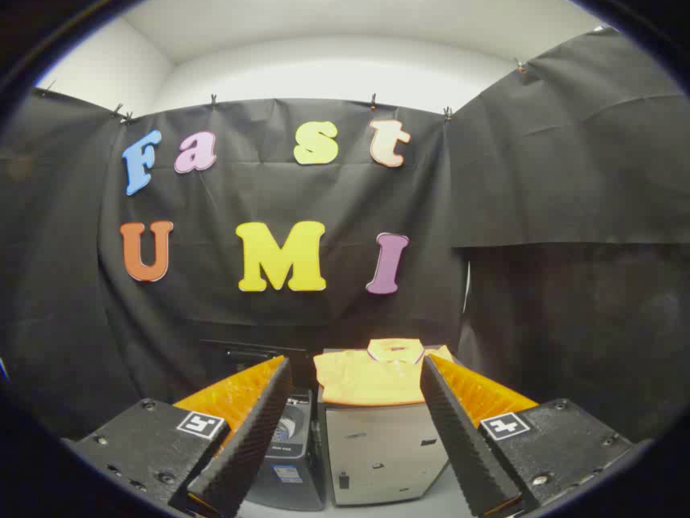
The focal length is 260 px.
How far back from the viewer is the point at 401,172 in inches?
43.69

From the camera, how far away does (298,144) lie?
1020 millimetres

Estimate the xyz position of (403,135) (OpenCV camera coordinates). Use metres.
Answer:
(0.278, -0.693, 1.111)

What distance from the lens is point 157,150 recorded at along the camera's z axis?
88.4cm

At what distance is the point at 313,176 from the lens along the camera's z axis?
1.037 meters

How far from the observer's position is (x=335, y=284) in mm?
1063

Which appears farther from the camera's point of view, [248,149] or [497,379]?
[248,149]

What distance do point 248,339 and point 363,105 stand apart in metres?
1.378

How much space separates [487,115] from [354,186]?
0.697 m

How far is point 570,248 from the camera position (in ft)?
1.790

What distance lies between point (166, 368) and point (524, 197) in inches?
69.97

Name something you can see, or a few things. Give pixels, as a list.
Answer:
- pale grey box-shaped cabinet (386, 452)

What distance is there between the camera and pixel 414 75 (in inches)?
43.29

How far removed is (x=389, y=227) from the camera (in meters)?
1.089

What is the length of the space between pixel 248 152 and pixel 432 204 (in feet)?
2.798

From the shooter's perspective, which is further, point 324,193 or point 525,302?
point 324,193

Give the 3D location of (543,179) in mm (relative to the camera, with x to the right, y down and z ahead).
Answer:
(620, -288, 601)

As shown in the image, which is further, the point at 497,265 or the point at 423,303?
the point at 423,303
